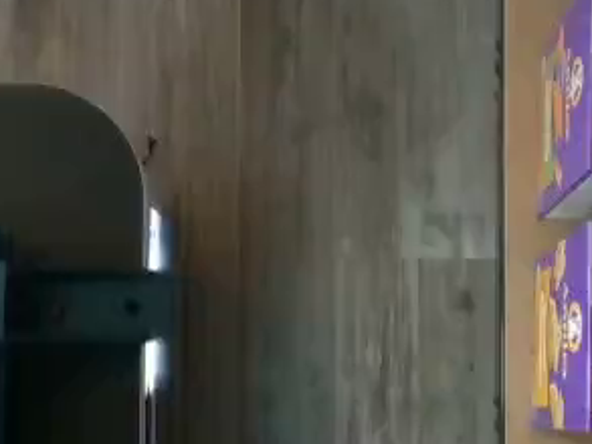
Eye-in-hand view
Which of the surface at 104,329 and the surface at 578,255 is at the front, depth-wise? the surface at 104,329
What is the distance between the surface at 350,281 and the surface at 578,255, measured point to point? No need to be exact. 28 cm
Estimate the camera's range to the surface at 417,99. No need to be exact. 107 cm
